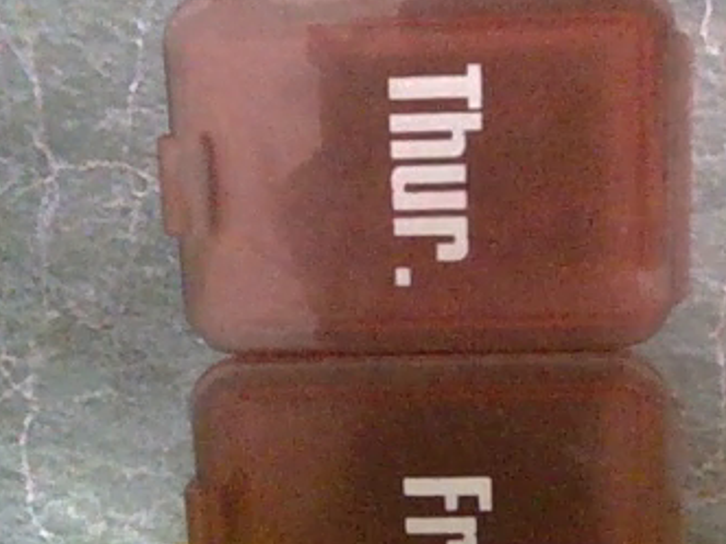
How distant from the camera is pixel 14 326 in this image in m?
0.096

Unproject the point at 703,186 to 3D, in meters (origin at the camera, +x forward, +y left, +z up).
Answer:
(0.084, -0.035, 0.009)

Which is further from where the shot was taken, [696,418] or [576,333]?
[696,418]

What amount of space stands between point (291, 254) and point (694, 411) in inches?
1.89

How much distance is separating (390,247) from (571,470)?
23 mm

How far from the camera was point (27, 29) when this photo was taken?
91 millimetres

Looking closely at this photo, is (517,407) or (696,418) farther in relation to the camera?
(696,418)

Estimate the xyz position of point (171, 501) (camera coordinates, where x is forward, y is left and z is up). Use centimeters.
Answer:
(9.7, 2.1, -2.5)

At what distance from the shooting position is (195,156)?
0.068 metres

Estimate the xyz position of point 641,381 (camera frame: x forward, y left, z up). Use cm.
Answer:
(6.5, -2.2, -0.9)

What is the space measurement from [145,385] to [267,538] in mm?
30

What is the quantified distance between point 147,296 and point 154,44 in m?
0.026

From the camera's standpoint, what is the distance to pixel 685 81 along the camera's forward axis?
6.3 cm

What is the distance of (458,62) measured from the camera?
63 mm

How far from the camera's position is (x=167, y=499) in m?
0.097

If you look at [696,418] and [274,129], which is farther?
[696,418]

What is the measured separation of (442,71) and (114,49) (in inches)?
1.64

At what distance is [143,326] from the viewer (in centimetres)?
9.4

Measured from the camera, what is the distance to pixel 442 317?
0.216 ft

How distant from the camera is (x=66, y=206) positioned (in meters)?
0.093
